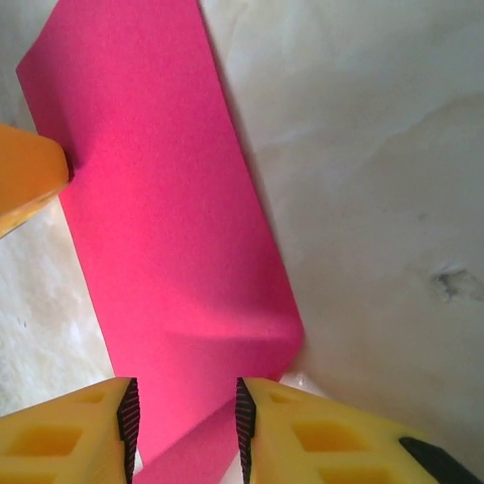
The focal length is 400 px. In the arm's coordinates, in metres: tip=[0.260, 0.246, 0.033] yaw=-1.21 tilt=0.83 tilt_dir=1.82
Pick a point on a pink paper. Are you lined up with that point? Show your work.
Pink paper: pixel (191, 294)
Spot straight below the gripper: (249, 355)
Offset right in the image ≈ -0.022 m
Offset up in the image ≈ 0.009 m
Image right, in the arm's axes = (cos(yaw), sin(yaw)) = (cos(-1.21), sin(-1.21)) = (0.353, -0.936)
Image up, in the arm's axes = (-sin(yaw), cos(yaw)) = (0.936, 0.353)
Move = offset right × image right + offset up × image up = -0.022 × (0.353, -0.936) + 0.009 × (0.936, 0.353) = (0.001, 0.024) m
Goal = tip + move = (0.260, 0.246) + (0.001, 0.024) = (0.261, 0.270) m
Distance to move = √(0.001² + 0.024²) = 0.024 m
Lined up (within 0.02 m)? 0.024 ≥ 0.02, so no
